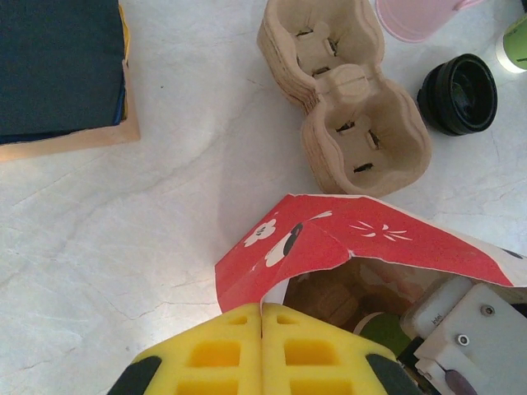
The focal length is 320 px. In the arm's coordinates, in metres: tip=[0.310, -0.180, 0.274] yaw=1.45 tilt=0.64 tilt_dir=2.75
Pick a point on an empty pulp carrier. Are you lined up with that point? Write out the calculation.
Empty pulp carrier: pixel (346, 115)
Spot straight below the gripper: (213, 269)
Offset right in the picture ≈ 0.124 m
Offset up in the picture ≈ 0.150 m
Picture right, in the arm's axes = (cos(yaw), sin(yaw)) = (cos(1.45), sin(1.45)) = (0.121, 0.993)
Picture up, in the arm's axes = (-sin(yaw), cos(yaw)) = (-0.993, 0.121)
Move = offset right * picture right + offset up * picture up = 0.124 * (0.121, 0.993) + 0.150 * (-0.993, 0.121) = (-0.134, 0.141) m
New position = tip + move = (0.310, -0.180) + (-0.134, 0.141) = (0.176, -0.039) m
Length of the move = sqrt((-0.134)^2 + 0.141^2) = 0.195 m
Lined up (within 0.02 m)? 0.195 >= 0.02, so no
